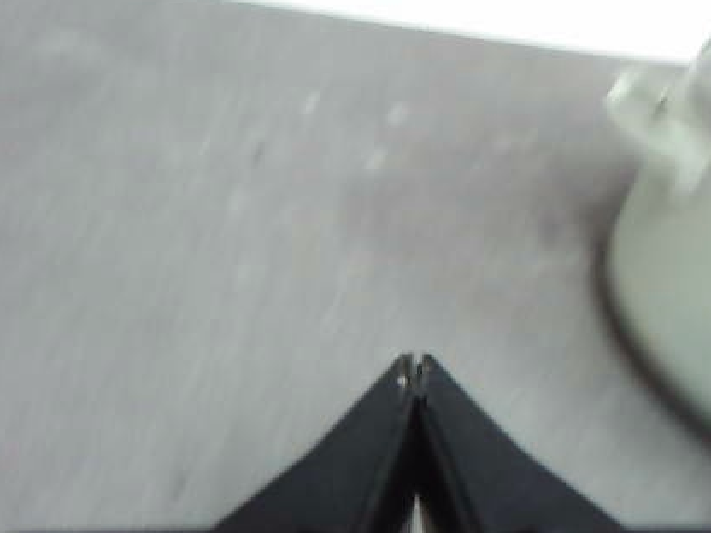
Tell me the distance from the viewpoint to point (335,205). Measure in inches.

Around 18.7 inches

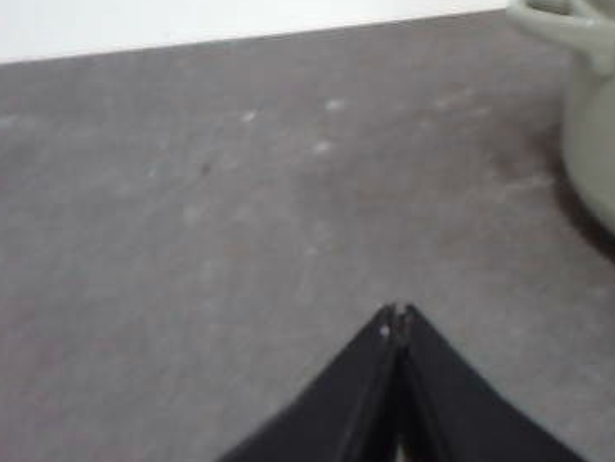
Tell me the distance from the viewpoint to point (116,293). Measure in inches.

Around 15.6 inches

